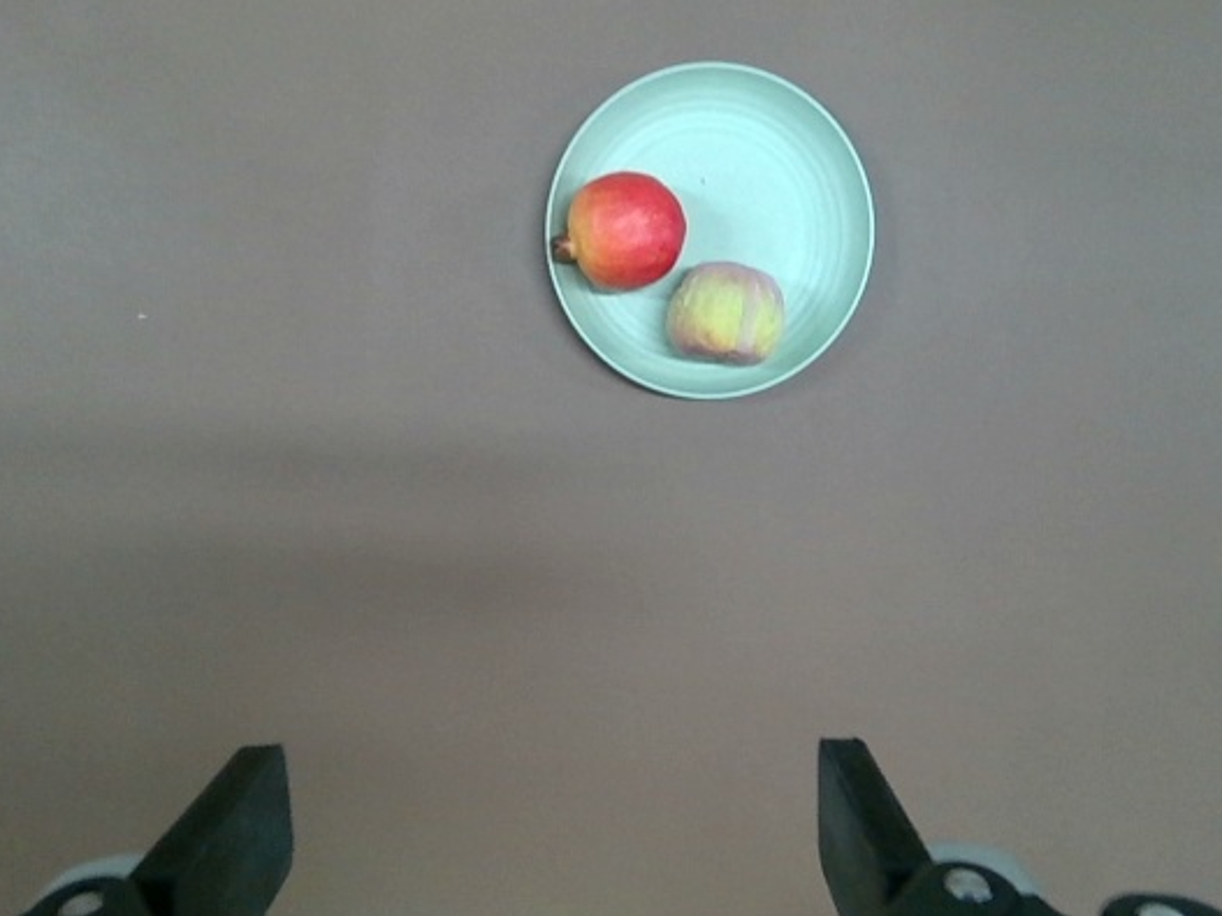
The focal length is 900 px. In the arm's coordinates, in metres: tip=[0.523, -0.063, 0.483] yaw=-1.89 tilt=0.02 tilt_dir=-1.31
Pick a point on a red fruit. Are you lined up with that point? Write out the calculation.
Red fruit: pixel (624, 219)
Spot straight below the gripper: (580, 443)
Offset right in the image ≈ 0.031 m
Offset up in the image ≈ 0.149 m
Image right, in the arm's axes = (cos(yaw), sin(yaw)) = (cos(-1.89), sin(-1.89)) = (-0.314, -0.949)
Image up, in the arm's axes = (-sin(yaw), cos(yaw)) = (0.949, -0.314)
Move = offset right × image right + offset up × image up = 0.031 × (-0.314, -0.949) + 0.149 × (0.949, -0.314) = (0.132, -0.076) m
New position = tip + move = (0.523, -0.063) + (0.132, -0.076) = (0.655, -0.139) m
Distance to move = √(0.132² + (-0.076)²) = 0.152 m
Lined up (within 0.02 m)? 0.152 ≥ 0.02, so no
